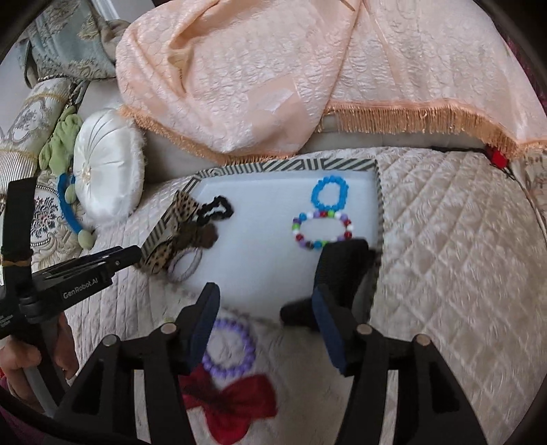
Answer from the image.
[request] How much is the distance from the red bow at (x=232, y=404) to the black block at (x=342, y=270)?
[reply] 0.152 m.
[request] Give the depth of the red bow at (x=232, y=404) relative to the camera.
[reply] 0.135 m.
[request] At what distance from the camera does the striped-rim tray at (x=291, y=164) appear?
[reply] 0.306 m.
